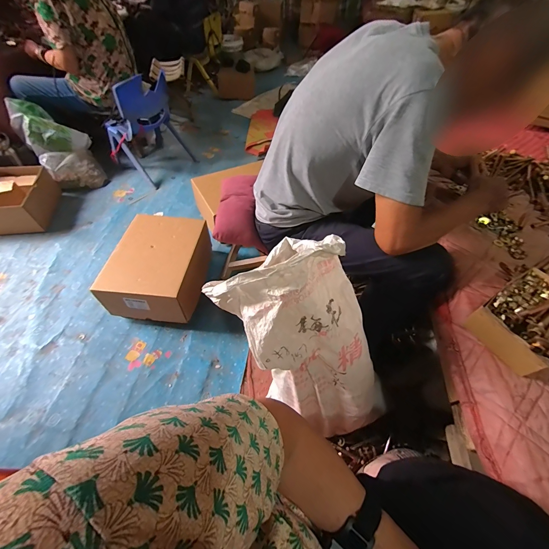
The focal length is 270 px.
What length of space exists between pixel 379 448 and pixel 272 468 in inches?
28.30

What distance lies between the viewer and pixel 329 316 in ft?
1.619

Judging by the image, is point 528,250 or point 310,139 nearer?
point 310,139

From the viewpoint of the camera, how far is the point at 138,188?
4.855 feet

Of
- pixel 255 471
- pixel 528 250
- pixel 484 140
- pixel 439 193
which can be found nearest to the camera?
pixel 255 471

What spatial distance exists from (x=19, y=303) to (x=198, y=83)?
2212 millimetres

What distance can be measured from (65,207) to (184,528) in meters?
1.613

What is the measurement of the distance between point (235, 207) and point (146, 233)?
0.418m

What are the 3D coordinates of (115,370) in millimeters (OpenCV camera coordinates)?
(-546, 330, 917)

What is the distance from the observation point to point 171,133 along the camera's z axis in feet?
5.924

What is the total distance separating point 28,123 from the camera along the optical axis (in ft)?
4.124

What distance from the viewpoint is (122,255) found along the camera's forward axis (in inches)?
37.27

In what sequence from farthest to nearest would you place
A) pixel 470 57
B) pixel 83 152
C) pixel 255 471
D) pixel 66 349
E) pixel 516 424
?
pixel 83 152, pixel 66 349, pixel 470 57, pixel 516 424, pixel 255 471

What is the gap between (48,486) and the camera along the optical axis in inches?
4.65

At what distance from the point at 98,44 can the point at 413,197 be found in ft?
5.183

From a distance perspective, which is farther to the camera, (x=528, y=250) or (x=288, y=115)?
(x=528, y=250)

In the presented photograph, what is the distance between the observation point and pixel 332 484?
1.090ft

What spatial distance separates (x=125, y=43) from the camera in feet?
4.291

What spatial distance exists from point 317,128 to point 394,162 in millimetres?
173

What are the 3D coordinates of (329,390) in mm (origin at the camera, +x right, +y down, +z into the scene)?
(141, 295, 678)

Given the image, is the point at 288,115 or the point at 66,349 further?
the point at 66,349

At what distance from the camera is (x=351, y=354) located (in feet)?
1.867

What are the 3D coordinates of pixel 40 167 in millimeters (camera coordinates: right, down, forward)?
(-1120, -511, 1271)
